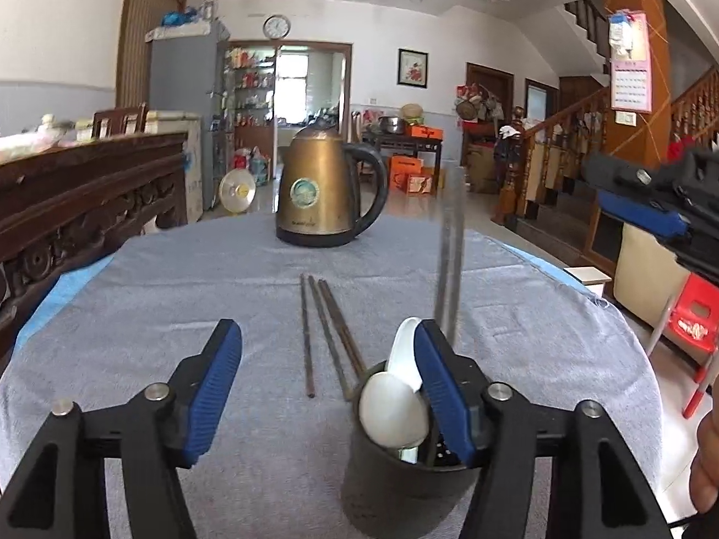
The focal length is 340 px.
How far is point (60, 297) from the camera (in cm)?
35.0
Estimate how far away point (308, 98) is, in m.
4.598
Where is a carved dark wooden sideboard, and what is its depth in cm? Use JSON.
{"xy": [88, 202], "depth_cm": 46.6}
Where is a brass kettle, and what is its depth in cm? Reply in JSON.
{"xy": [317, 212], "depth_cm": 58.8}
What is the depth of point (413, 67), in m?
4.339
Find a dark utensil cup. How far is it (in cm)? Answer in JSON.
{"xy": [394, 500], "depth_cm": 11.3}
